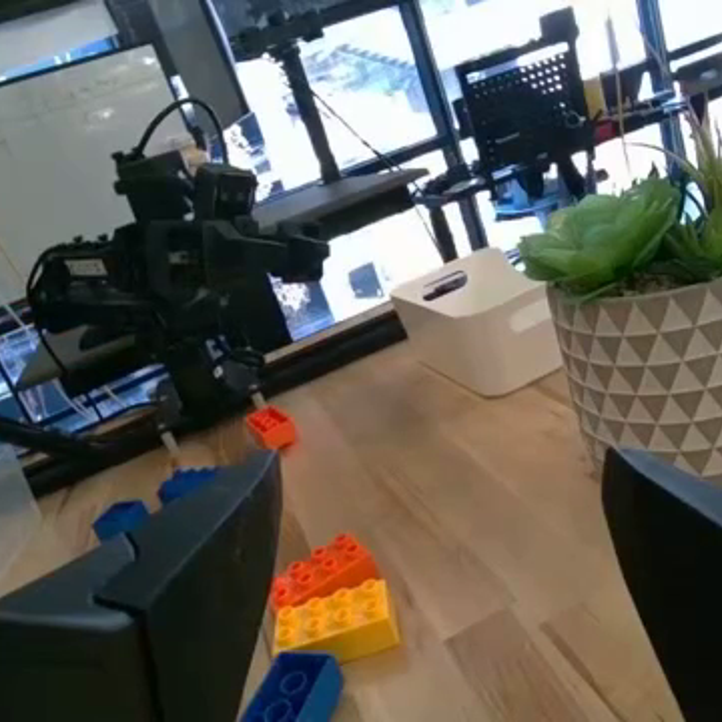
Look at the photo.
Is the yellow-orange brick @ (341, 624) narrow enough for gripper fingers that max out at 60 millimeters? Yes
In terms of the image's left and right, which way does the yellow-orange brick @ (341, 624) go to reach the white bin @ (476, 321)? right
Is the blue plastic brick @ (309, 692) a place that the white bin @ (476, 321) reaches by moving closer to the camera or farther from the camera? closer
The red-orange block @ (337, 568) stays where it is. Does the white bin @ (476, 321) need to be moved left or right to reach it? left
